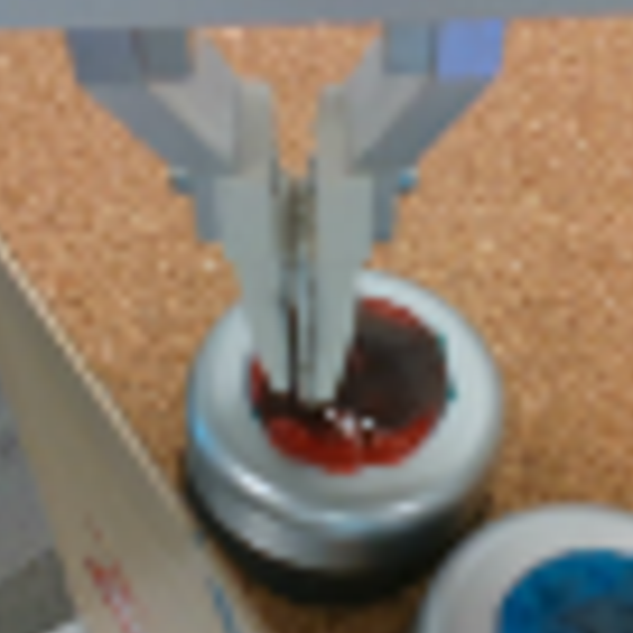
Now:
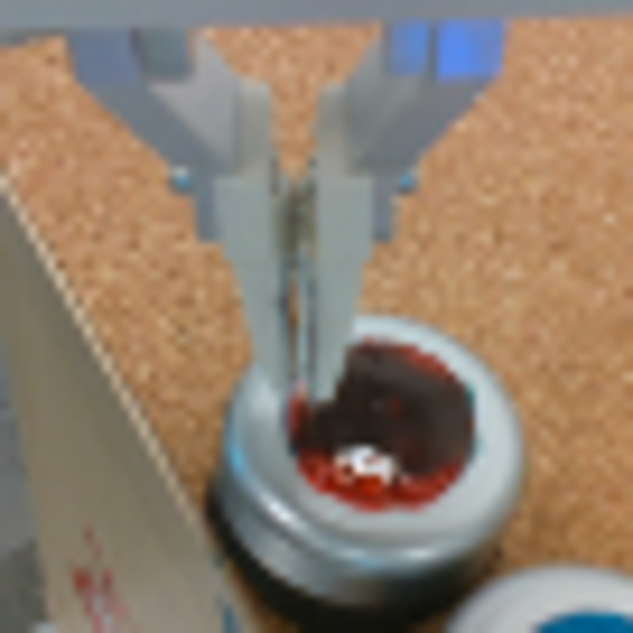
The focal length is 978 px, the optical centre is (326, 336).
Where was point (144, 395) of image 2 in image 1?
[113, 379]
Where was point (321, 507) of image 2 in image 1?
[294, 474]
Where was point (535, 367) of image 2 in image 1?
[515, 307]
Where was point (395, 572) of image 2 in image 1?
[378, 532]
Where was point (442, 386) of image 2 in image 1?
[413, 337]
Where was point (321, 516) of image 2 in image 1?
[296, 484]
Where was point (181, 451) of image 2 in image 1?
[152, 431]
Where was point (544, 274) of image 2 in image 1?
[518, 210]
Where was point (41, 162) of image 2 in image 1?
out of view
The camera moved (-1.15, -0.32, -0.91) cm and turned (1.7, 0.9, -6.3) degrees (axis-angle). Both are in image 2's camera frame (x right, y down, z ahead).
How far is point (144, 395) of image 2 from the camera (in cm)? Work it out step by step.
Match in image 1: (113, 379)
Lens distortion: small
Corrected for the turn = (113, 379) rotated by (-1.7, -0.9, 6.3) degrees = (92, 384)
Parallax in x = 92 - 144 = -52 px
Pixels from centre = 92 - 326 = -234 px
Depth = (focal length * move right - pixels from centre * move ahead) / parallax = (978 * (-1.15) - (-234) * (-0.91)) / (-52) = (-1124.7 - 212.94) / (-52) = -1337.64 / (-52) = 25.7 cm
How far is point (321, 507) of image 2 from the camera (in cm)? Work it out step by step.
Match in image 1: (294, 474)
Lens distortion: small
Corrected for the turn = (294, 474) rotated by (-1.7, -0.9, 6.3) degrees = (262, 499)
Parallax in x = 262 - 321 = -59 px
Pixels from centre = 262 - 326 = -64 px
Depth = (focal length * move right - pixels from centre * move ahead) / parallax = (978 * (-1.15) - (-64) * (-0.91)) / (-59) = (-1124.7 - 58.24) / (-59) = -1182.94 / (-59) = 20.0 cm
